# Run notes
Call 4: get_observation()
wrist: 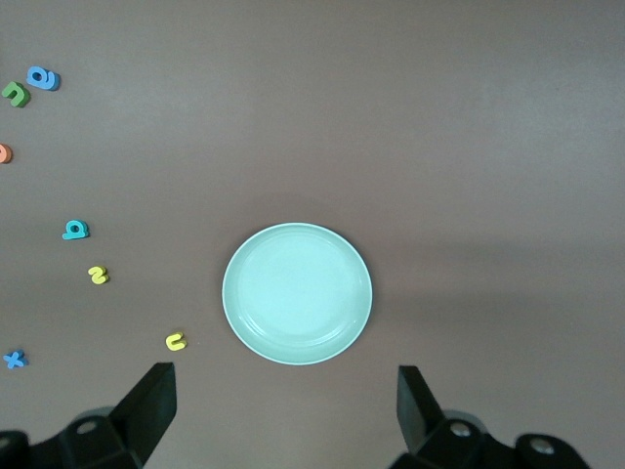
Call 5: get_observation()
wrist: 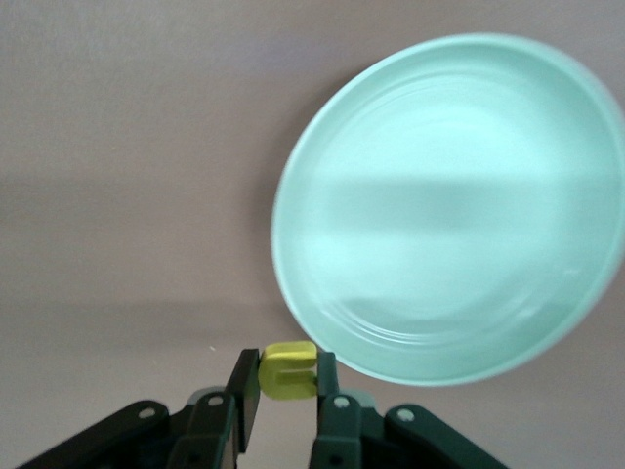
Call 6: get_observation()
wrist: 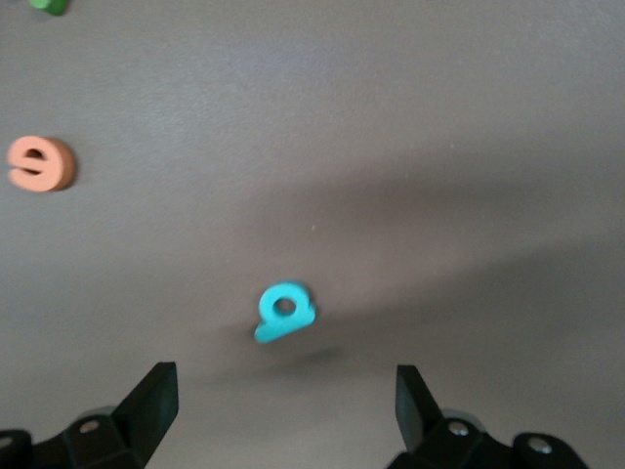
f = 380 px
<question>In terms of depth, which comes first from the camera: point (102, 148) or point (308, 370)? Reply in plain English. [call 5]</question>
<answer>Point (308, 370) is in front.</answer>
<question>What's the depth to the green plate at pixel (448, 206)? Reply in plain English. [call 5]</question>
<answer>Approximately 8.8 inches.</answer>
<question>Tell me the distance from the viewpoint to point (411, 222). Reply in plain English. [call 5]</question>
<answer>It's about 8.9 inches away.</answer>
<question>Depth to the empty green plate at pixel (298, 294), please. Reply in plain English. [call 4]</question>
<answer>Looks like 20.5 inches.</answer>
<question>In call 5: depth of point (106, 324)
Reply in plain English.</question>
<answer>Looks like 9.5 inches.</answer>
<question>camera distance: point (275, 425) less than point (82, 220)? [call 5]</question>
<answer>Nope</answer>
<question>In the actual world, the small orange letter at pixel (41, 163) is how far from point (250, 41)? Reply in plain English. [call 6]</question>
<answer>The distance is about 4.4 inches.</answer>
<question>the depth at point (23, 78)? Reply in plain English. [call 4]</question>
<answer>It's 18.6 inches away.</answer>
